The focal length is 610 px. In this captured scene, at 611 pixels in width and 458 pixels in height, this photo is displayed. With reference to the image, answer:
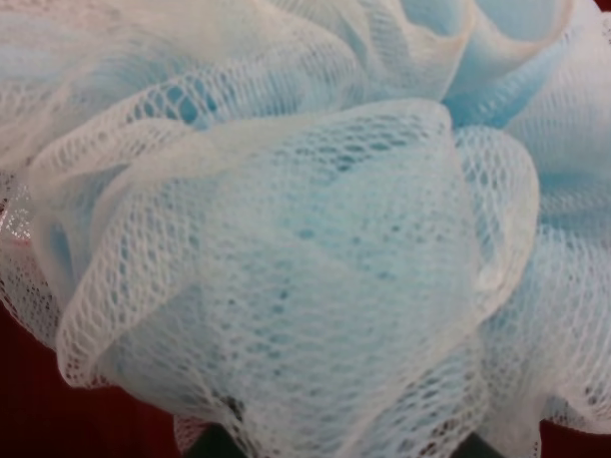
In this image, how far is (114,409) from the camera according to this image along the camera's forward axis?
35.1 cm

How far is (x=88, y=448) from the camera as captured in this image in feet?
1.116

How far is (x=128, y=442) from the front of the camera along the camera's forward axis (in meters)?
0.342

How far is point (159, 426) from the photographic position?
34.5cm

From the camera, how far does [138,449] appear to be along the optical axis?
0.340 meters

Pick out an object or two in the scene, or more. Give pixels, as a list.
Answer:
- pouf [305,222]

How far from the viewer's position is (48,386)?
1.162 ft

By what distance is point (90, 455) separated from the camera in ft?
1.110
